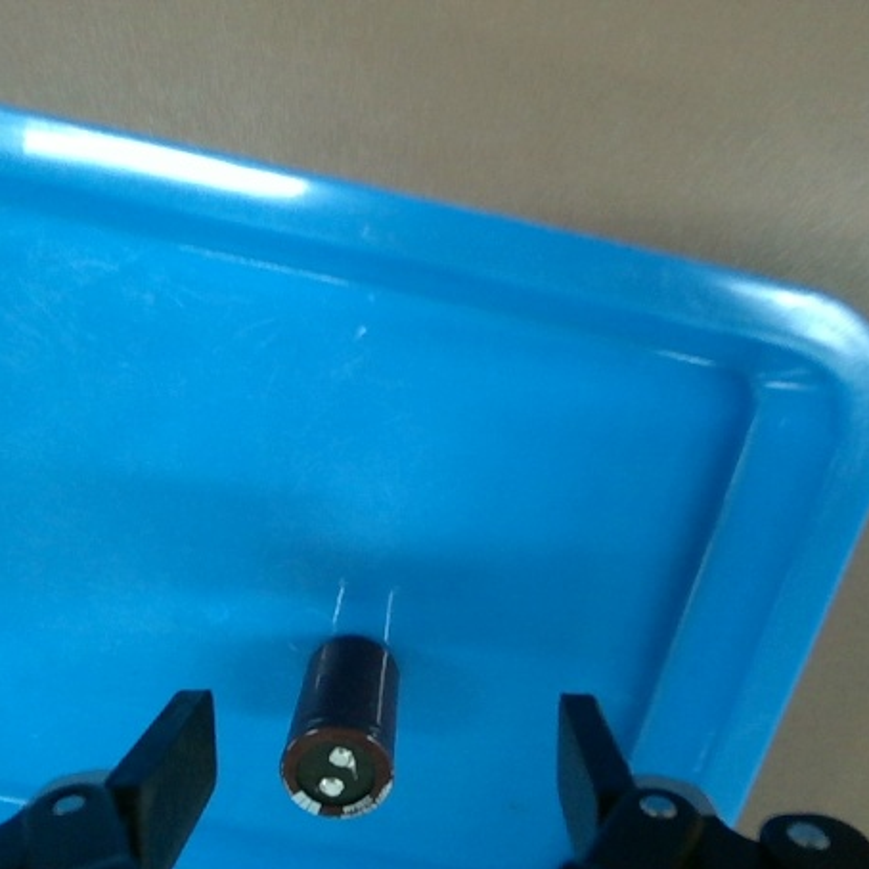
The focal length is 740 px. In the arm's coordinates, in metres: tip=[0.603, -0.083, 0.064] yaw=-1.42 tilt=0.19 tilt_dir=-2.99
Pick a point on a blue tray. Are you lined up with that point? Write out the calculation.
Blue tray: pixel (154, 397)
Going straight down, the gripper lands at: (396, 609)
Gap right in the image ≈ -0.065 m
Gap up in the image ≈ 0.069 m
Image right, in the arm's axes = (cos(yaw), sin(yaw)) = (cos(-1.42), sin(-1.42)) = (0.150, -0.989)
Image up, in the arm's axes = (-sin(yaw), cos(yaw)) = (0.989, 0.150)
Move = gap right * image right + gap up * image up = -0.065 * (0.150, -0.989) + 0.069 * (0.989, 0.150) = (0.058, 0.075) m
Target = tip + move = (0.603, -0.083) + (0.058, 0.075) = (0.661, -0.008) m
Length of the move = sqrt(0.058^2 + 0.075^2) = 0.095 m
Lined up (within 0.02 m)? 0.095 >= 0.02, so no
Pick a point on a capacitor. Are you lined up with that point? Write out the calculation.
Capacitor: pixel (337, 764)
Going straight down, the gripper lands at: (396, 609)
Gap right in the image ≈ -0.014 m
Gap up in the image ≈ -0.020 m
Image right, in the arm's axes = (cos(yaw), sin(yaw)) = (cos(-1.42), sin(-1.42)) = (0.150, -0.989)
Image up, in the arm's axes = (-sin(yaw), cos(yaw)) = (0.989, 0.150)
Move = gap right * image right + gap up * image up = -0.014 * (0.150, -0.989) + (-0.020) * (0.989, 0.150) = (-0.022, 0.011) m
Target = tip + move = (0.603, -0.083) + (-0.022, 0.011) = (0.581, -0.072) m
Length of the move = sqrt((-0.022)^2 + 0.011^2) = 0.025 m
Lined up (within 0.02 m)? 0.025 >= 0.02, so no
